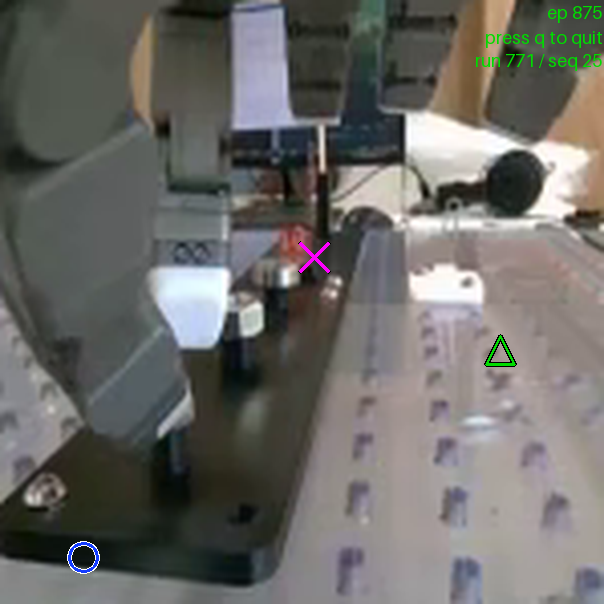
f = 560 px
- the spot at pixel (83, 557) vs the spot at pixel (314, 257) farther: spot at pixel (314, 257)
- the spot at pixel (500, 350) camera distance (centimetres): 23.7
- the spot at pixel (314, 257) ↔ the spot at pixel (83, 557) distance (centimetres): 27.8
